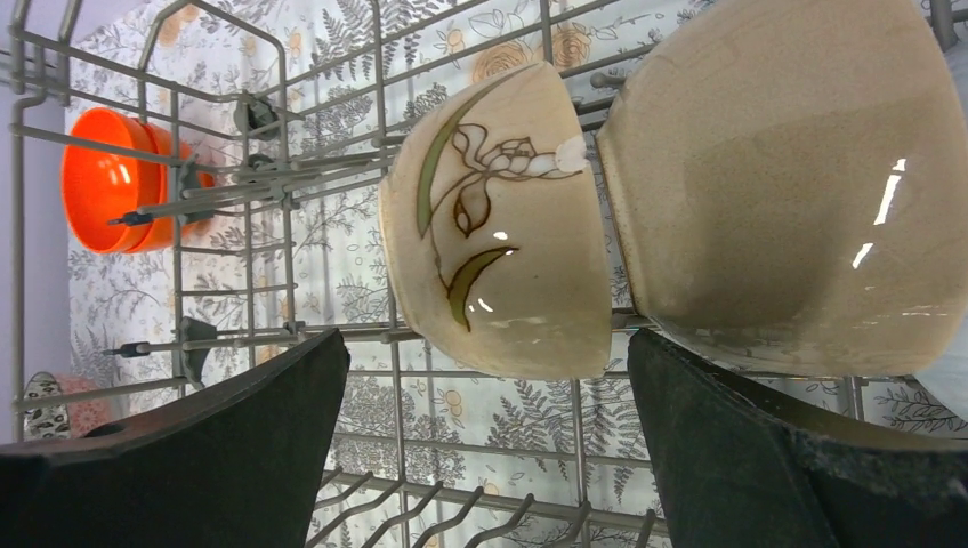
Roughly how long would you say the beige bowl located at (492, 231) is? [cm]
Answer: 9.4 cm
